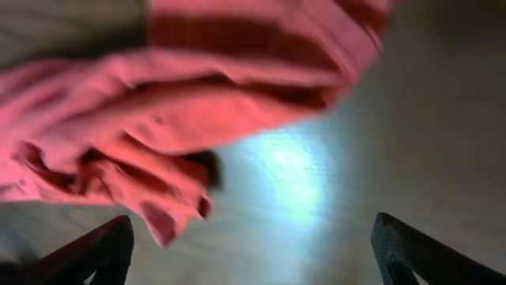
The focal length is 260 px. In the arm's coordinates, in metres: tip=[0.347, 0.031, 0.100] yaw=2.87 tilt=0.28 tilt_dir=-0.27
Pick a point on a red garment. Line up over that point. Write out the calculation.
Red garment: pixel (248, 63)
Spot straight below the gripper: (292, 128)
Error right in the picture ≈ -0.030 m
Error up in the picture ≈ 0.048 m
Picture right, in the arm's axes = (cos(yaw), sin(yaw)) = (cos(2.87), sin(2.87)) = (-0.963, 0.268)
Picture up, in the arm's axes = (-sin(yaw), cos(yaw)) = (-0.268, -0.963)
Move = error right * picture right + error up * picture up = -0.030 * (-0.963, 0.268) + 0.048 * (-0.268, -0.963) = (0.016, -0.054) m
Target = tip + move = (0.347, 0.031) + (0.016, -0.054) = (0.363, -0.023) m
Length of the move = sqrt(0.016^2 + (-0.054)^2) = 0.056 m
Lined up before moving (within 0.02 m)? 0.056 >= 0.02, so no
